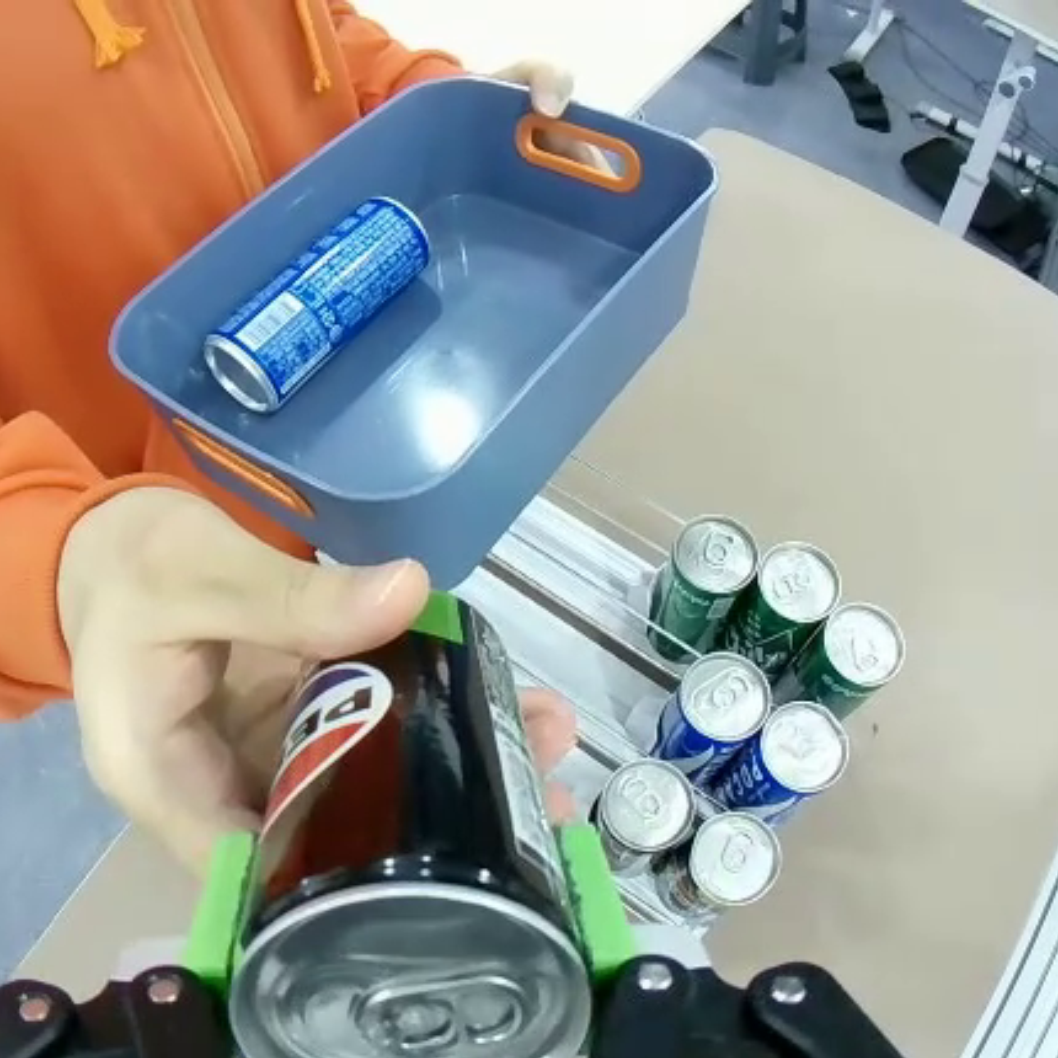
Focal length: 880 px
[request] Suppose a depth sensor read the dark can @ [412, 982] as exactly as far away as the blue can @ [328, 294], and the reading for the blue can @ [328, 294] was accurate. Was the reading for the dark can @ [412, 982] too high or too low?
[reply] Too high
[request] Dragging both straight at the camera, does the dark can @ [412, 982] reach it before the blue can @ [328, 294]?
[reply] Yes
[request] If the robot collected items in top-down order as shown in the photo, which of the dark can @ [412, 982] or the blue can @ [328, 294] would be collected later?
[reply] The dark can
